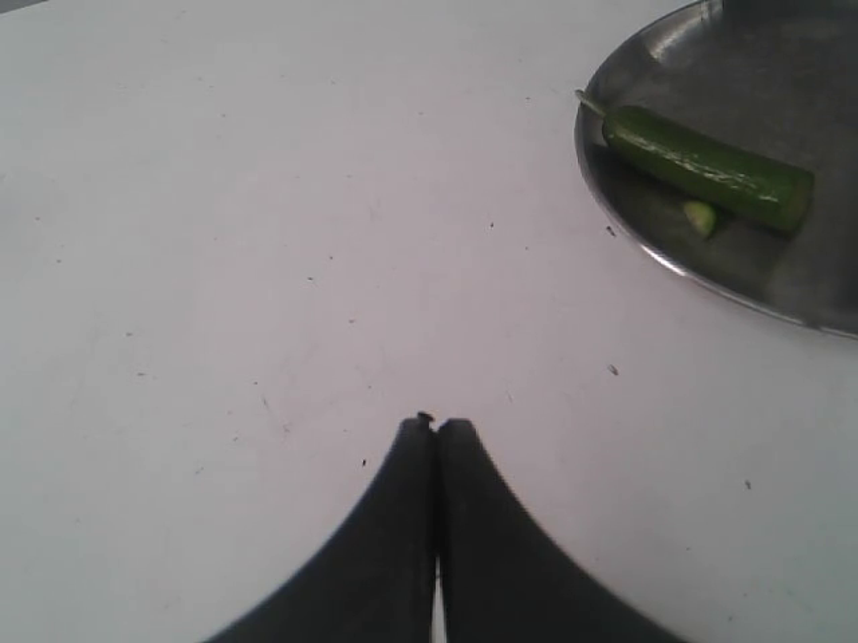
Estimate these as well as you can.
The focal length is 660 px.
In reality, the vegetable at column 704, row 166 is 25 millimetres wide.
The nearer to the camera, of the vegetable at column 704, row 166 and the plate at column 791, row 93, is the vegetable.
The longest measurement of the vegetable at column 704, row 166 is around 95 millimetres.
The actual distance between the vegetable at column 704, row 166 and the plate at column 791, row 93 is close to 103 millimetres.
